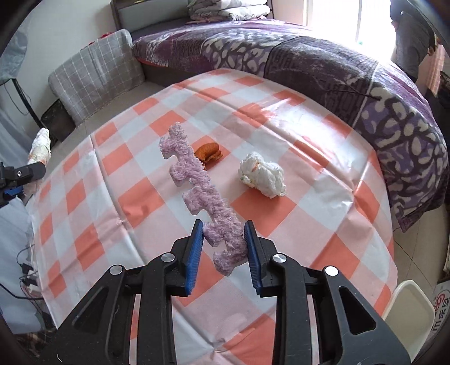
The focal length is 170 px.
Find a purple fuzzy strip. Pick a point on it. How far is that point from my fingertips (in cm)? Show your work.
Where the fingertips would meet: pixel (226, 231), depth ~ 12.9 cm
Purple fuzzy strip: pixel (225, 228), depth ~ 11.0 cm
Forward = object depth - fingertip depth = 11.0 - 12.9 = -1.9 cm
Right of the fingertips ~ -0.1 cm
Down from the fingertips ~ -0.7 cm
Straight-line distance = sqrt(forward**2 + right**2 + down**2) = sqrt((-1.9)**2 + (-0.1)**2 + (-0.7)**2) = 2.0 cm
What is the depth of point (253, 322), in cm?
12.7
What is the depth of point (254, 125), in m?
0.255
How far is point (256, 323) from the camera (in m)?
0.126
